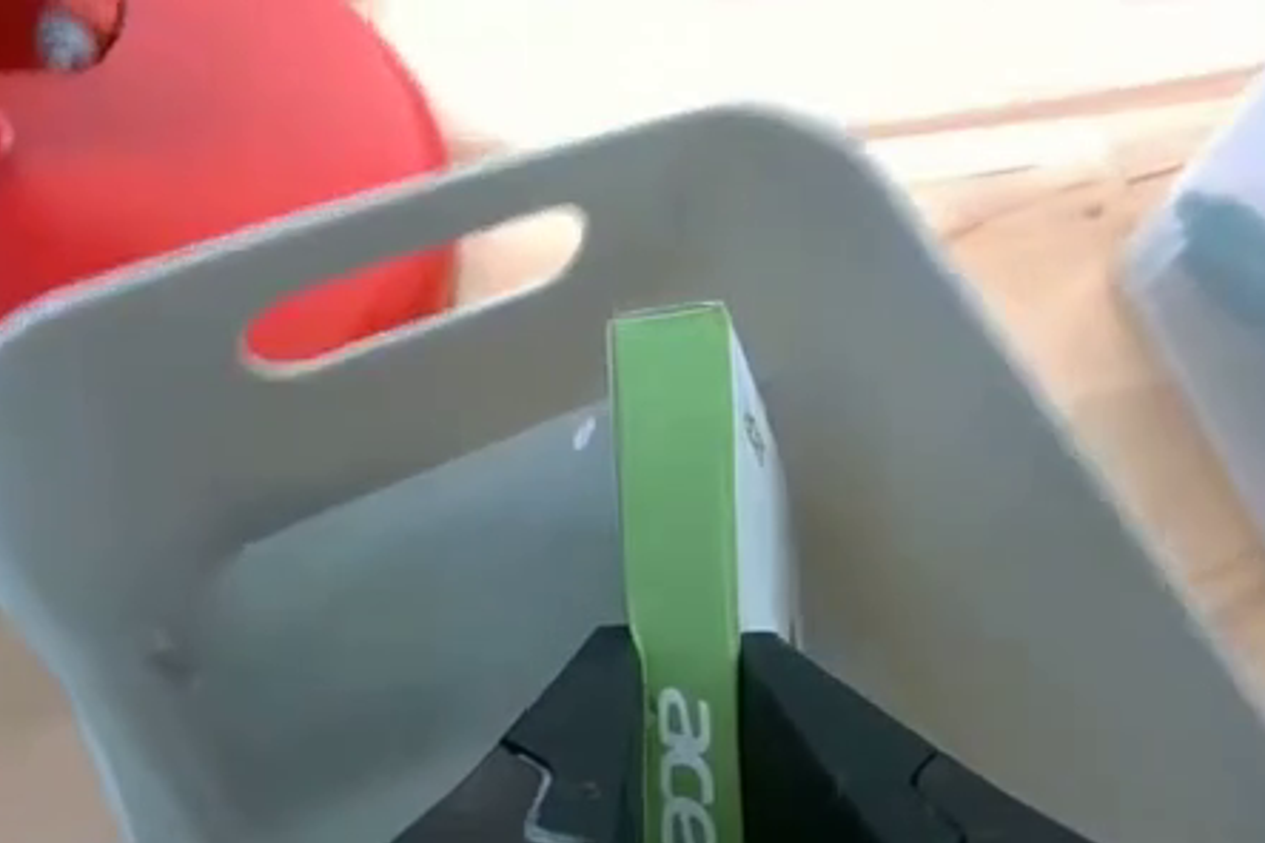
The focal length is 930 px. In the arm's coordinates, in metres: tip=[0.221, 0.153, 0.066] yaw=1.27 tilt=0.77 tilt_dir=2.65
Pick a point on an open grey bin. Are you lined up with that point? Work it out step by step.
Open grey bin: pixel (303, 582)
Going straight down, the gripper lands at: (602, 778)
Offset right in the image ≈ -0.062 m
Offset up in the image ≈ 0.037 m
Image right, in the arm's axes = (cos(yaw), sin(yaw)) = (cos(1.27), sin(1.27)) = (0.296, 0.955)
Image up, in the arm's axes = (-sin(yaw), cos(yaw)) = (-0.955, 0.296)
Move = offset right × image right + offset up × image up = -0.062 × (0.296, 0.955) + 0.037 × (-0.955, 0.296) = (-0.054, -0.048) m
New position = tip + move = (0.221, 0.153) + (-0.054, -0.048) = (0.167, 0.105) m
Length of the move = √((-0.054)² + (-0.048)²) = 0.072 m
Lined up (within 0.02 m)? 0.072 ≥ 0.02, so no
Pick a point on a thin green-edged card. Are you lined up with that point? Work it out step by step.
Thin green-edged card: pixel (676, 542)
Going straight down, the gripper lands at: (602, 778)
Offset right in the image ≈ -0.008 m (measured parallel to the ground, though from here the point appears right of the landing spot)
Offset up in the image ≈ 0.011 m
Image right, in the arm's axes = (cos(yaw), sin(yaw)) = (cos(1.27), sin(1.27)) = (0.296, 0.955)
Image up, in the arm's axes = (-sin(yaw), cos(yaw)) = (-0.955, 0.296)
Move = offset right × image right + offset up × image up = -0.008 × (0.296, 0.955) + 0.011 × (-0.955, 0.296) = (-0.013, -0.004) m
New position = tip + move = (0.221, 0.153) + (-0.013, -0.004) = (0.208, 0.149) m
Length of the move = √((-0.013)² + (-0.004)²) = 0.014 m
Lined up (within 0.02 m)? 0.014 < 0.02, so yes
